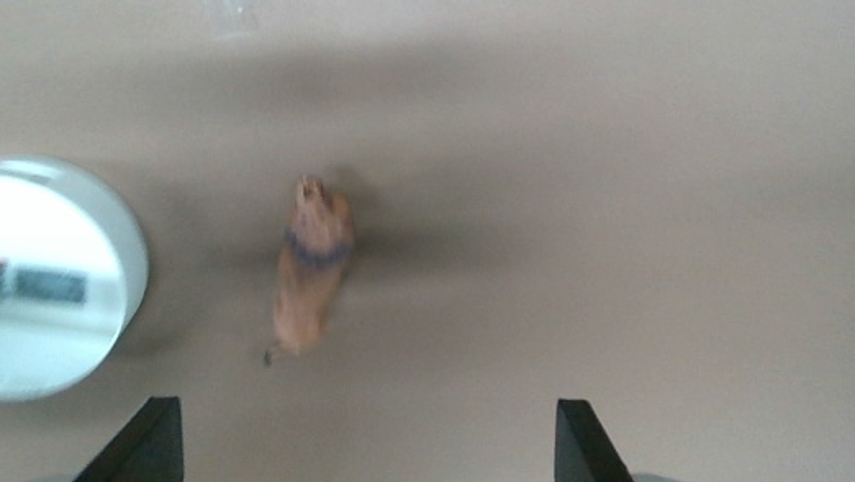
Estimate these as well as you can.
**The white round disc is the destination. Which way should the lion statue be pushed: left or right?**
left

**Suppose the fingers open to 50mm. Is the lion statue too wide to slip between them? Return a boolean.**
false

